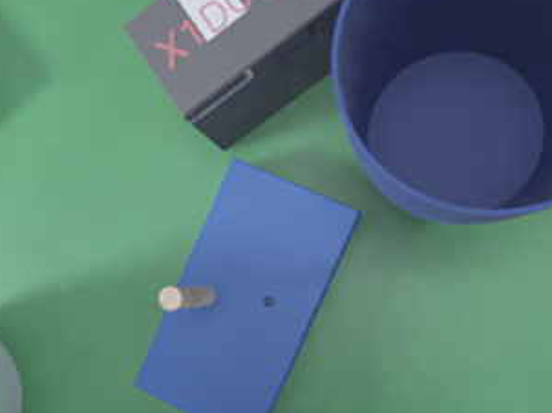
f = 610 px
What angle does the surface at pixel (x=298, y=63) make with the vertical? 0°.
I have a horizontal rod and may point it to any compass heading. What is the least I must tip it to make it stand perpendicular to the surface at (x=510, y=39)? 7°.
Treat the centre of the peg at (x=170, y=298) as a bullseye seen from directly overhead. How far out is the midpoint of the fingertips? 0.05 m.
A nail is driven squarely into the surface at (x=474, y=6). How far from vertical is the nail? 85°.
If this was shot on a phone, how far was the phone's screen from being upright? 78°.
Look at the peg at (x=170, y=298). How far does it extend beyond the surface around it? 0.04 m.
